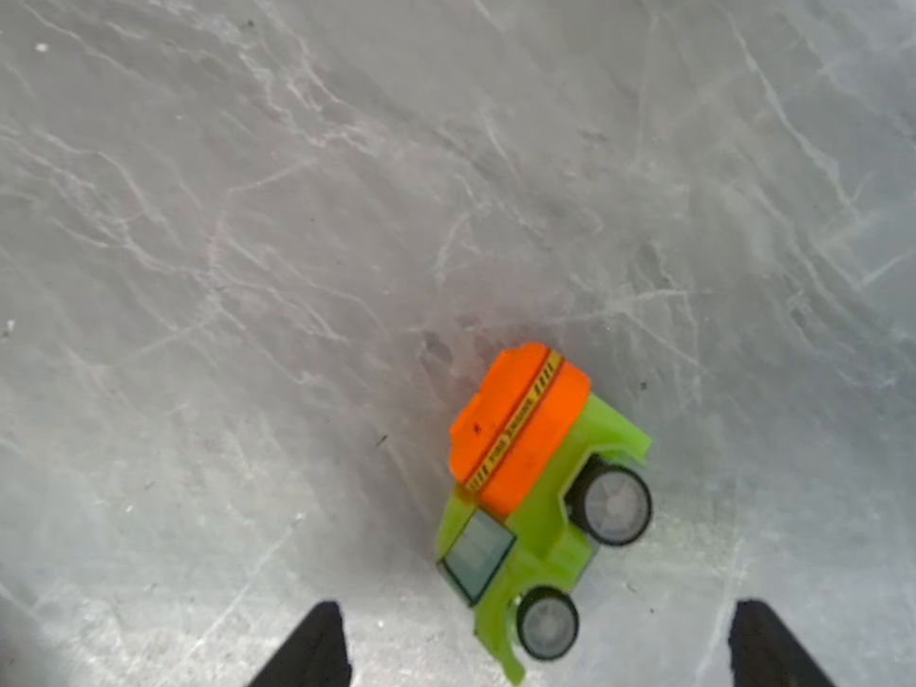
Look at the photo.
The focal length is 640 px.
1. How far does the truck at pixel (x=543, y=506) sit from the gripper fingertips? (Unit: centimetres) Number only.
2.5
